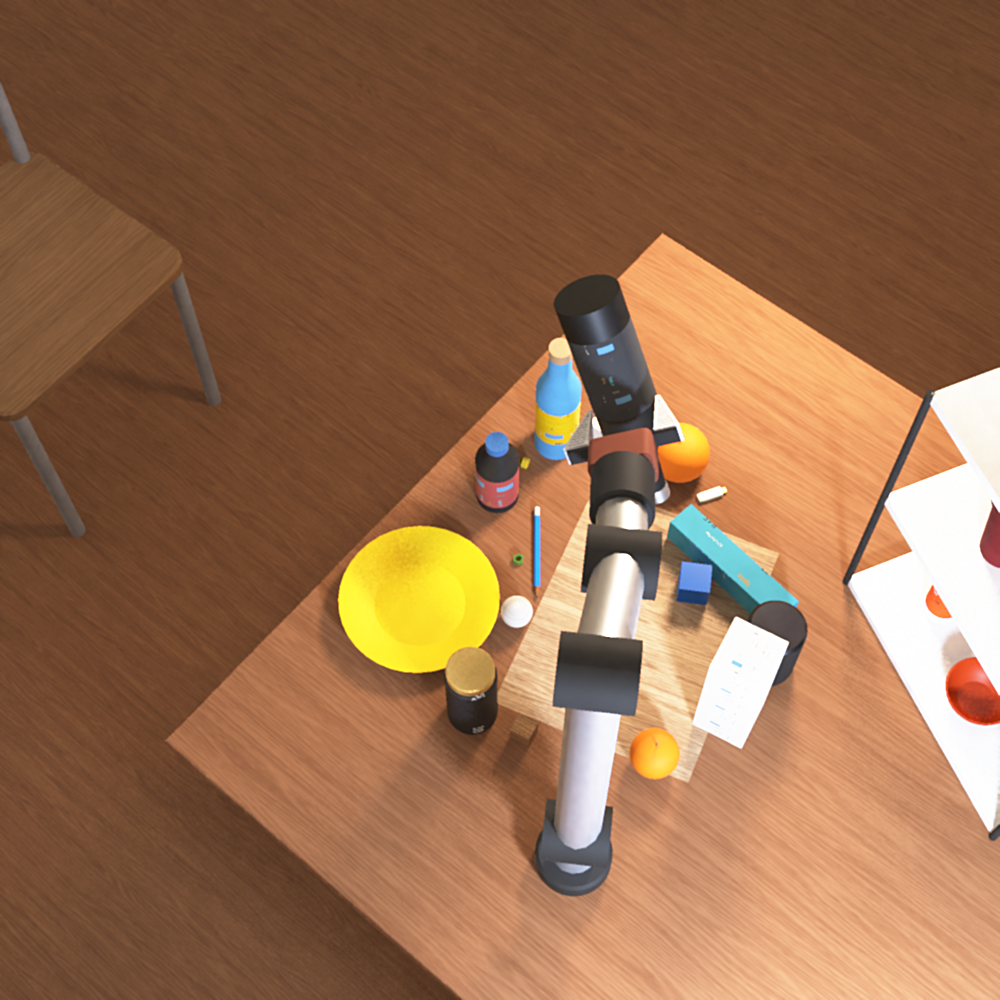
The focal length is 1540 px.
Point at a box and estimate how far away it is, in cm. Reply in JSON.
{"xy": [739, 681], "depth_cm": 177.4}
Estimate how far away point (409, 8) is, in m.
3.642
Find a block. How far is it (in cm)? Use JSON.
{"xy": [524, 730], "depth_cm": 191.3}
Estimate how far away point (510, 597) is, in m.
1.999
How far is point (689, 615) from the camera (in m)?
2.021
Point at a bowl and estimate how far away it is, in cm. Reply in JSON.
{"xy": [972, 693], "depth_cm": 194.9}
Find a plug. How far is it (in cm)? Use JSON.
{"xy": [711, 494], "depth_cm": 209.8}
